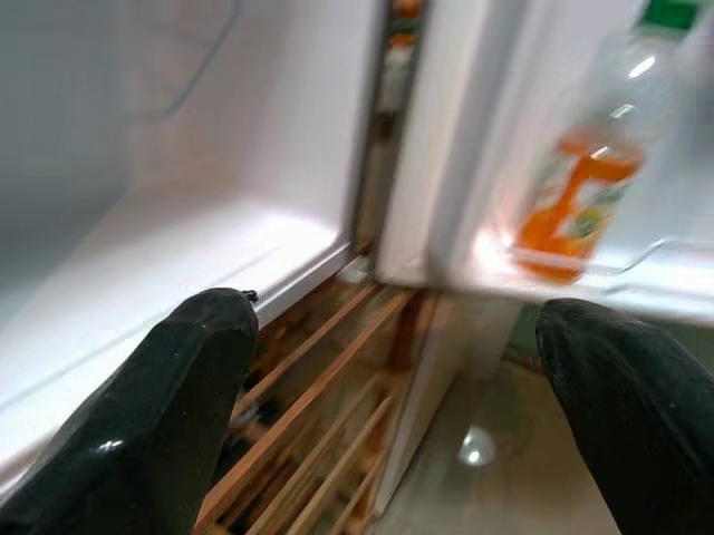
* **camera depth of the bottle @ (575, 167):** 0.29 metres.
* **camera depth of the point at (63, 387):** 0.22 metres.
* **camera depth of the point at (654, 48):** 0.25 metres.
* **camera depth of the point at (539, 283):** 0.32 metres.
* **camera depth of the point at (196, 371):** 0.07 metres.
